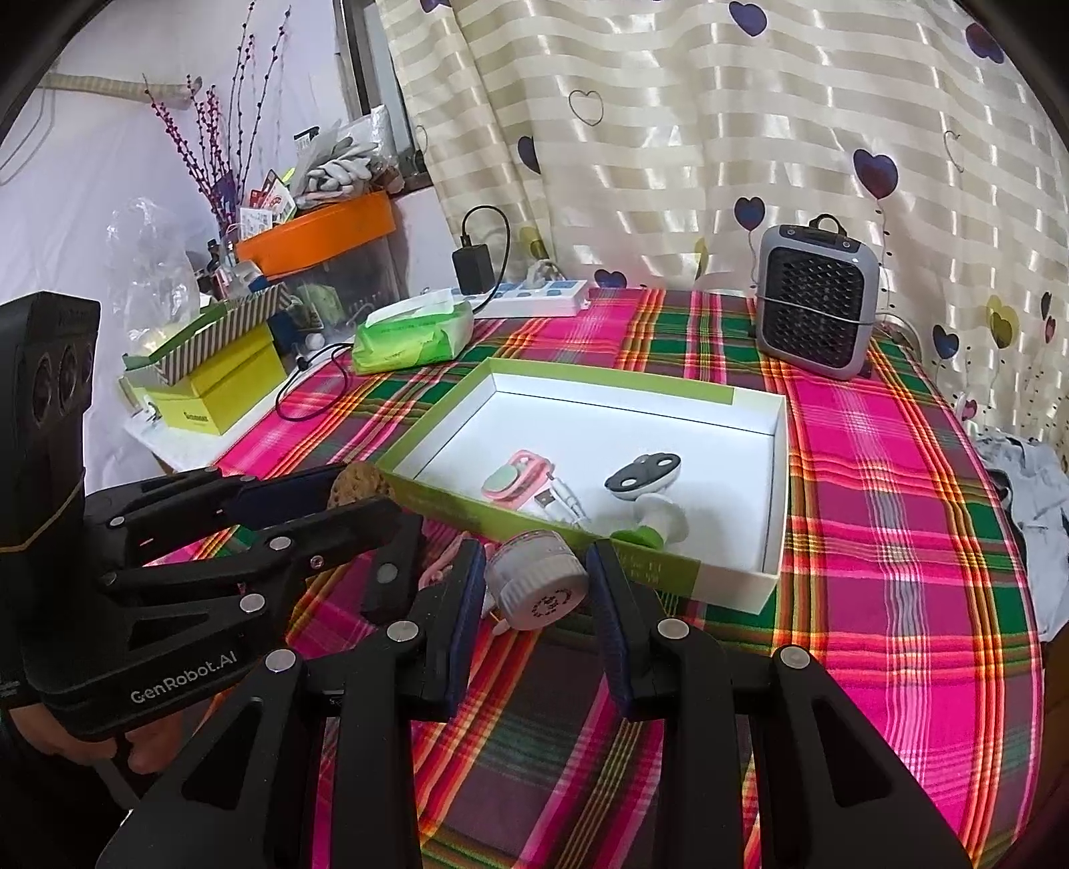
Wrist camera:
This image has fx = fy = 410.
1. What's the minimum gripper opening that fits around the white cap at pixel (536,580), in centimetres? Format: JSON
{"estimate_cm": 2.6}
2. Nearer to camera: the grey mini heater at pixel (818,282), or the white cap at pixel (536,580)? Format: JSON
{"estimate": "white cap"}
